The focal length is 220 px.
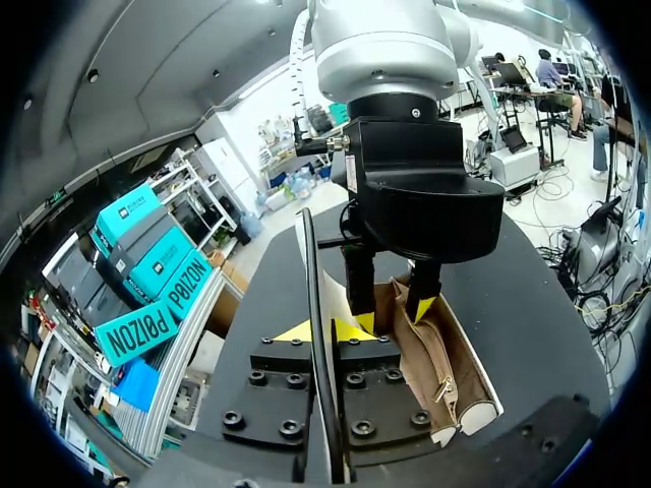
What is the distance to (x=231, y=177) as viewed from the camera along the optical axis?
3.88 m

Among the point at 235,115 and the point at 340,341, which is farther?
the point at 235,115

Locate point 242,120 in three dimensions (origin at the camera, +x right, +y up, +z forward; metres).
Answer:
(-2.041, 3.009, 4.439)

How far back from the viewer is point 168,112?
9.539ft

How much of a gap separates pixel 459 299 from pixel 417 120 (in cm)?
27.0

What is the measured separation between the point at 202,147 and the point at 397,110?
4413mm

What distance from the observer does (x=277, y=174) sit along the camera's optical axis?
4672mm

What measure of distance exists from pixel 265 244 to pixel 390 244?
3.21 m

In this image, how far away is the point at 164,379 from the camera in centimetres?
47.8

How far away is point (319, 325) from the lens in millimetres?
87

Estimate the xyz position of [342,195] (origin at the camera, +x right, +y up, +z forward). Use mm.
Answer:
(248, 670, 3064)

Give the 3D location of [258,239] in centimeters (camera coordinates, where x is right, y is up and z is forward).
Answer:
(-110.8, 4.4, 349.3)

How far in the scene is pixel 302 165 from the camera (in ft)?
14.89

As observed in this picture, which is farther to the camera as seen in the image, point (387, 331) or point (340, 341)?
point (387, 331)

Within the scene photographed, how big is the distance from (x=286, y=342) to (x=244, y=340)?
0.44 m

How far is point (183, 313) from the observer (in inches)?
28.95

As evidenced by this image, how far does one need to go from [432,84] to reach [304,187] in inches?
150.11

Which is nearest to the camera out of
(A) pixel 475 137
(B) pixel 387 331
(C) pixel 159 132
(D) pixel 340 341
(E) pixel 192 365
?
(D) pixel 340 341

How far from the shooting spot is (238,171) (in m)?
4.18

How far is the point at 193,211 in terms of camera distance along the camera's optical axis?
9.879ft

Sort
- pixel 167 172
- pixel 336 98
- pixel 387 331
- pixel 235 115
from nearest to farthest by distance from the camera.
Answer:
1. pixel 336 98
2. pixel 387 331
3. pixel 167 172
4. pixel 235 115

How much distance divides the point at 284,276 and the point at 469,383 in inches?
20.01

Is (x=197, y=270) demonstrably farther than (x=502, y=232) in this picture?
Yes
